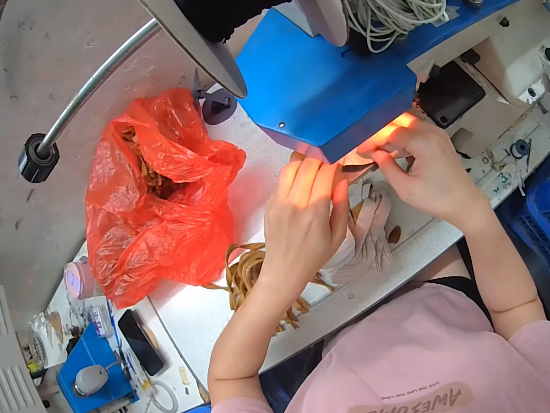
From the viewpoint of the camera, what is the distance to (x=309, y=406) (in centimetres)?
25.6

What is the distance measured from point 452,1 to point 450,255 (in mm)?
463

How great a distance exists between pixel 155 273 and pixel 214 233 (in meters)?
0.171

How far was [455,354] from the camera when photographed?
0.740ft

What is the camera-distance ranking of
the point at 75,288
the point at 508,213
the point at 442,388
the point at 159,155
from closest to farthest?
1. the point at 442,388
2. the point at 159,155
3. the point at 75,288
4. the point at 508,213

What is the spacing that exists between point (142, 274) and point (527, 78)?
638 mm

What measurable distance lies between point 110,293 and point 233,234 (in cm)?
28.3

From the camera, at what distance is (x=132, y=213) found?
0.451 meters

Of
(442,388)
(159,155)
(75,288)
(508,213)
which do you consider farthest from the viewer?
(508,213)

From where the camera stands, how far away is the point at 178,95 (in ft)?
1.578

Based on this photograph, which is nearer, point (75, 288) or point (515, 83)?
point (515, 83)

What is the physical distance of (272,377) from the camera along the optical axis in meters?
0.700

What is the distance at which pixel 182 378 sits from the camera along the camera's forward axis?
52.3cm

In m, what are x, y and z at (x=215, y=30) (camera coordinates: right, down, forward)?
(-0.026, -0.071, 0.096)

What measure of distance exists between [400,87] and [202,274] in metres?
0.453

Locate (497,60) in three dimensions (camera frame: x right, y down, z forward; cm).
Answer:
(22.9, -16.3, 19.9)

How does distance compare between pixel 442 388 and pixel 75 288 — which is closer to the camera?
pixel 442 388

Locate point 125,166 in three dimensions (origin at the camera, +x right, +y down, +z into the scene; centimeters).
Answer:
(-25.7, -7.0, 43.1)

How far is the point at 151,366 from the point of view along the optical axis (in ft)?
1.754

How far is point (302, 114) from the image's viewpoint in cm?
17.8

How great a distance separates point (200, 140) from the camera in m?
0.449

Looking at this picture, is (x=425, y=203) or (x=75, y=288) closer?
(x=425, y=203)

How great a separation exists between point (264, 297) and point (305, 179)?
128 millimetres
